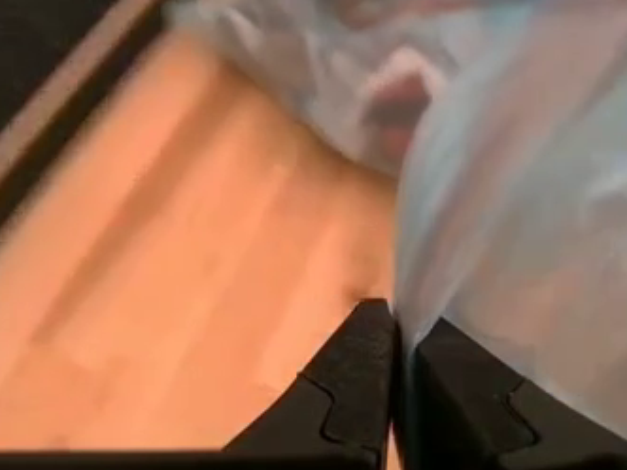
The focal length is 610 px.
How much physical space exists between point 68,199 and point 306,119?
0.171 meters

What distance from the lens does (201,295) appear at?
1.288 feet

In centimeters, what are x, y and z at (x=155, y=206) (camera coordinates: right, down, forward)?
(-10.6, -1.9, 42.2)

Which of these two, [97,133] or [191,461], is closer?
[191,461]

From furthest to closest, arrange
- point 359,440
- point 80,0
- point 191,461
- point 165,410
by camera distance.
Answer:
point 80,0 > point 165,410 > point 359,440 > point 191,461

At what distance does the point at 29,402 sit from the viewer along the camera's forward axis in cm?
35.6

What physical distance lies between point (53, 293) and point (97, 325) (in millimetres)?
36

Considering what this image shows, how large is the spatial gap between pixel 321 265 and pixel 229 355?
84mm

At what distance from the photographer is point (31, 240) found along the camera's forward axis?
404 millimetres

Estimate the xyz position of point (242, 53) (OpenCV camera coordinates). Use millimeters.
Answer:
(-51, -134, 453)

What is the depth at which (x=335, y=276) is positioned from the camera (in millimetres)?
404

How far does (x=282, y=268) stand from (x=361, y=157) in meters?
0.093

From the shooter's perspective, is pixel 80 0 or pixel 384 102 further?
pixel 80 0

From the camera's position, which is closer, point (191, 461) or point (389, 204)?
point (191, 461)

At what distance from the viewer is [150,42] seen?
0.490 m

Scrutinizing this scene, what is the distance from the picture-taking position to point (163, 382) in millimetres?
366

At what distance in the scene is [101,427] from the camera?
35.2 centimetres

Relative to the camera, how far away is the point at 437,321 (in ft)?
0.306

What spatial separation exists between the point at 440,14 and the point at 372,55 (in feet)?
0.180

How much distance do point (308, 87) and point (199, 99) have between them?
10.1 cm

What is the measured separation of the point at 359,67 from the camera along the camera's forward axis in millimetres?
382

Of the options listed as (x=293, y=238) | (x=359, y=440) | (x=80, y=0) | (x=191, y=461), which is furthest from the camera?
(x=80, y=0)

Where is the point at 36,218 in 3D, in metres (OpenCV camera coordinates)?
(-0.182, -0.011, 0.413)
